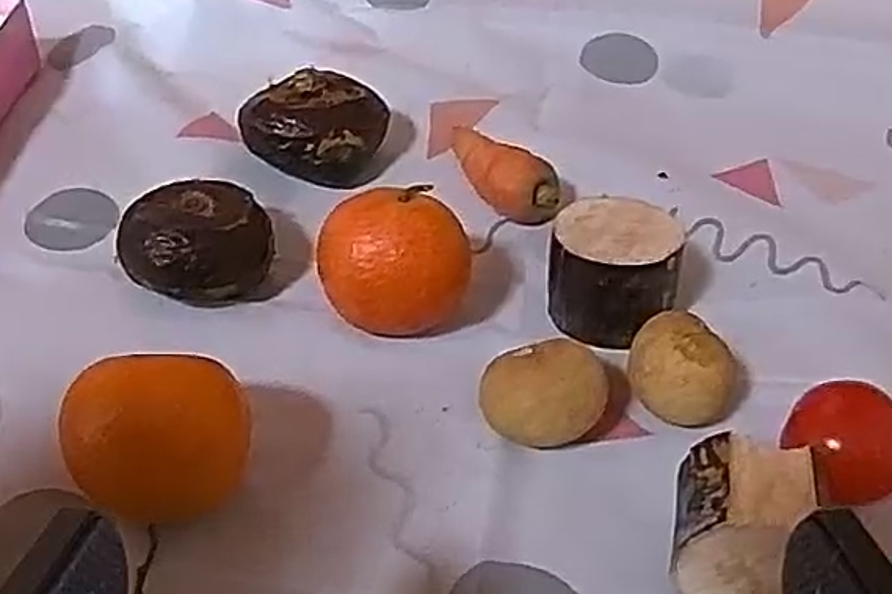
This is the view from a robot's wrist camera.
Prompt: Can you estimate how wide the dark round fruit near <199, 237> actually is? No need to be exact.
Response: Around 0.04 m

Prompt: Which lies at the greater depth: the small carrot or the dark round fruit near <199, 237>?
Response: The small carrot

